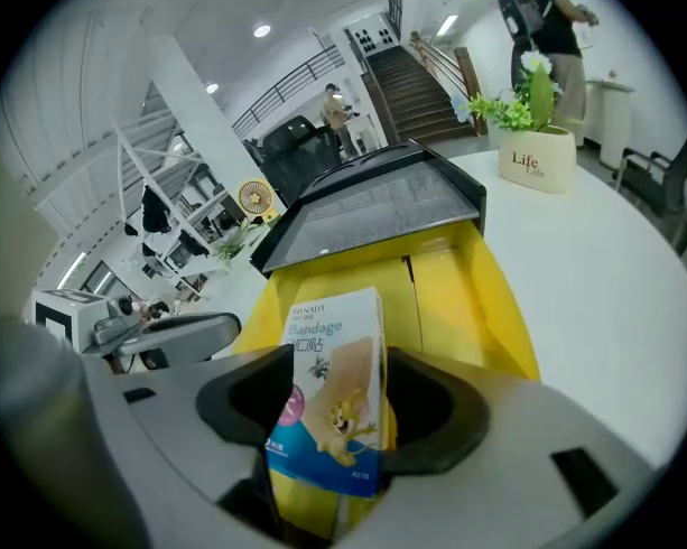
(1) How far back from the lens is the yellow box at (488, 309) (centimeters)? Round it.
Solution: Somewhere near 9 centimeters.
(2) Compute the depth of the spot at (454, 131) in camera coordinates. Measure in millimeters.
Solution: 1769 millimeters or so.
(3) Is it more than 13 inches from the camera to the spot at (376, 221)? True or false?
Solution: False
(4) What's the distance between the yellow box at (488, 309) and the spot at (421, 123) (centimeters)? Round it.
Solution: Best guess: 326 centimeters.
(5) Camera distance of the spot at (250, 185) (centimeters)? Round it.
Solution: Around 28 centimeters.
